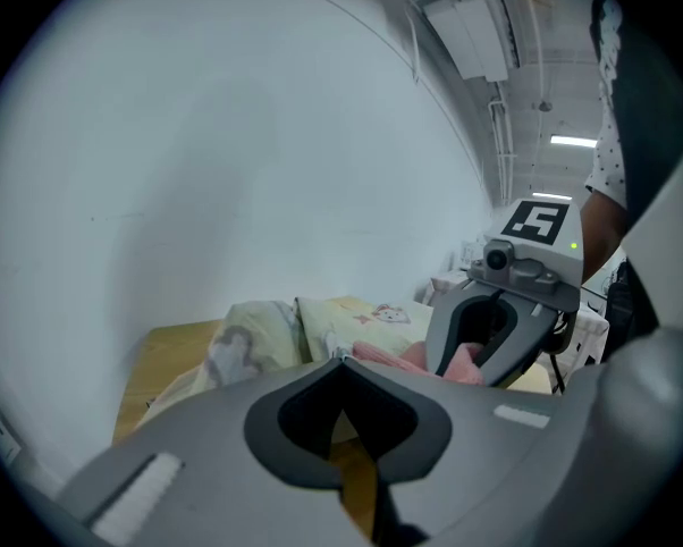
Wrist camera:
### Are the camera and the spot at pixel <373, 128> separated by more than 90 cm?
No

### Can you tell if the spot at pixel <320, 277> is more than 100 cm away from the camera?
No

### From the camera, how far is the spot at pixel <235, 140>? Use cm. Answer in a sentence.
Along the camera's viewing axis, the spot at pixel <235, 140> is 30.5 cm out.

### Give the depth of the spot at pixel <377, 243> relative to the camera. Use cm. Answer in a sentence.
The spot at pixel <377, 243> lies at roughly 69.3 cm from the camera.

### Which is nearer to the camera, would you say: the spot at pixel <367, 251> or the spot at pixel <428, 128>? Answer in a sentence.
Looking at the spot at pixel <367, 251> and the spot at pixel <428, 128>, the camera sits closer to the spot at pixel <367, 251>.

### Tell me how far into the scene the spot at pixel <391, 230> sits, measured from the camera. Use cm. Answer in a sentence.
The distance between the camera and the spot at pixel <391, 230> comes out to 74.4 cm.

